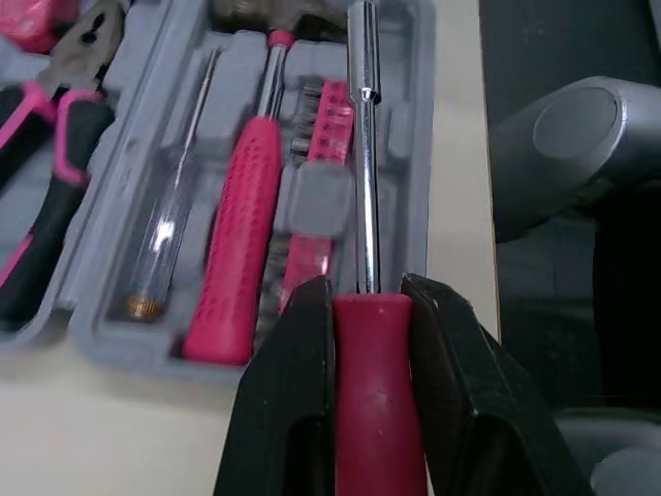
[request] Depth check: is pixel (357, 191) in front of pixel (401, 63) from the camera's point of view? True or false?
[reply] True
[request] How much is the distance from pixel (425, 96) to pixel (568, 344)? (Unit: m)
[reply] I'd say 0.872 m.
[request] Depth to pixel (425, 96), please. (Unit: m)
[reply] Maybe 0.182 m.
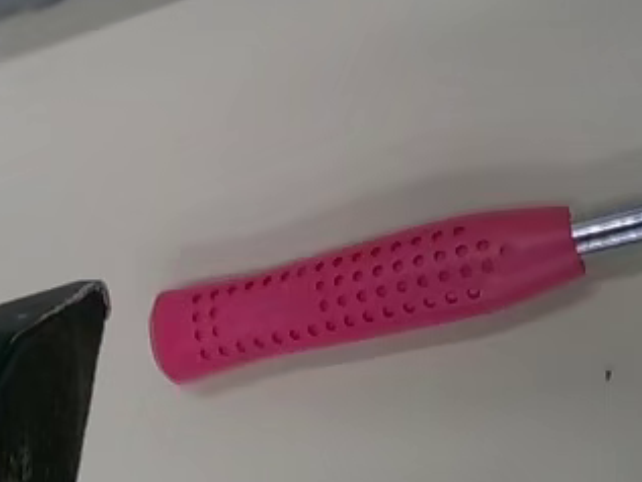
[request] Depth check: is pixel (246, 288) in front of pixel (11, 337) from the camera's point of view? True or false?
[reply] False
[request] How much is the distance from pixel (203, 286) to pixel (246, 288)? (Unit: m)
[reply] I'd say 0.013 m.
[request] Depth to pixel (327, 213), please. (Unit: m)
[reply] Maybe 0.196 m.
